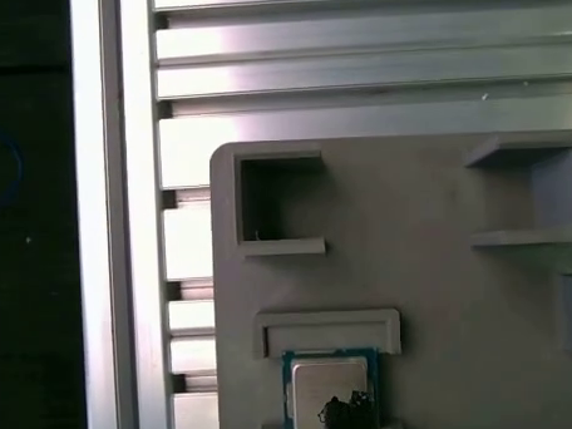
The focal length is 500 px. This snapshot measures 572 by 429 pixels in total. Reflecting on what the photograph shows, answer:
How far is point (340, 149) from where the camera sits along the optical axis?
210 mm

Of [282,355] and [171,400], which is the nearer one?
[282,355]

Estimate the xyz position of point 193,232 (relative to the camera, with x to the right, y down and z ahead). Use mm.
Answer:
(-40, 8, 219)

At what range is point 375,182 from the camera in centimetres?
20.7

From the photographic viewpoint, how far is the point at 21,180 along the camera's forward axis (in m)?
1.142

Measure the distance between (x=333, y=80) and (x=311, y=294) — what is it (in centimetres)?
9.3

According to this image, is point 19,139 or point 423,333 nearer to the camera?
point 423,333

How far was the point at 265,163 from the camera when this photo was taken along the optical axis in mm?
183

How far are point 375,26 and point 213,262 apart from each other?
125 millimetres

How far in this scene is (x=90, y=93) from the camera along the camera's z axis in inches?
8.90

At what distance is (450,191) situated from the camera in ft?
0.670

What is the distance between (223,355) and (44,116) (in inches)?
43.55

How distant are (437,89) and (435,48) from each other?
18 mm

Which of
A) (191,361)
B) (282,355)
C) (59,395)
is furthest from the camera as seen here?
(59,395)

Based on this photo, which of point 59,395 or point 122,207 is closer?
point 122,207

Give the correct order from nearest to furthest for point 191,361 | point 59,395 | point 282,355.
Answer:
point 282,355 < point 191,361 < point 59,395

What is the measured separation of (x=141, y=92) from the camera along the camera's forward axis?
22.5 cm

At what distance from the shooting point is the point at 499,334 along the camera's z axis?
199mm

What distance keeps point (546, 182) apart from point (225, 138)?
13.5 cm

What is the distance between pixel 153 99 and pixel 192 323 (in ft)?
0.328

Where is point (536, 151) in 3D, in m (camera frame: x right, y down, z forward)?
(0.090, -0.023, 0.173)

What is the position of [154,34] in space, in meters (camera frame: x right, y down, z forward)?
(-0.058, -0.080, 0.227)

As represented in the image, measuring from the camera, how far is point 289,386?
0.634 feet
